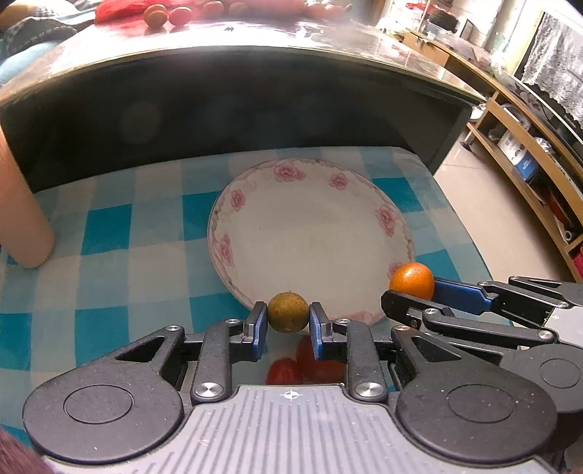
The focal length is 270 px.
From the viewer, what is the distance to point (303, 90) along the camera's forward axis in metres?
0.247

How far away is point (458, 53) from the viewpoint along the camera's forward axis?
100.6cm

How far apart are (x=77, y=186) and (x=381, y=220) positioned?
0.350 meters

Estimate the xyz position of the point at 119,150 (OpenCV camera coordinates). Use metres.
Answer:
(-0.186, -0.106, 0.240)

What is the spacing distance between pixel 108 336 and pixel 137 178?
17.6 cm

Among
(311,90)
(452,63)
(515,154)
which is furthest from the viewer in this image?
(452,63)

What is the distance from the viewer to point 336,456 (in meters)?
0.041

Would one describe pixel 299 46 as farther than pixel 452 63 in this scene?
No

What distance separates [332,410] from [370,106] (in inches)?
12.60

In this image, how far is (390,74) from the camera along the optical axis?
0.790 ft

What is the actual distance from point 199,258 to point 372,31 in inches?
22.26

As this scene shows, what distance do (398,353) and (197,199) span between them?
0.242m

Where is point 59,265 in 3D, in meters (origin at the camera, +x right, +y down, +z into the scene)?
(-0.229, 0.018, 0.197)

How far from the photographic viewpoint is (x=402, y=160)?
0.356 metres

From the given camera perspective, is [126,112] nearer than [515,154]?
Yes

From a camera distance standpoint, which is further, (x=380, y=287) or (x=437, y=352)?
(x=380, y=287)

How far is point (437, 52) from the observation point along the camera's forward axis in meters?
1.089

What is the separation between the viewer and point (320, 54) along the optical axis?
20.7 cm

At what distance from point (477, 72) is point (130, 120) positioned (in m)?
1.477

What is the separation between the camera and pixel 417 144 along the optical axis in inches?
14.37

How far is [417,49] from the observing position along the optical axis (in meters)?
1.214

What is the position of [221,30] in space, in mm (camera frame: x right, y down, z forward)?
(-72, -226, 211)

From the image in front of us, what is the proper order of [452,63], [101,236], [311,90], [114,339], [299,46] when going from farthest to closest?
[452,63] > [311,90] > [101,236] > [299,46] > [114,339]
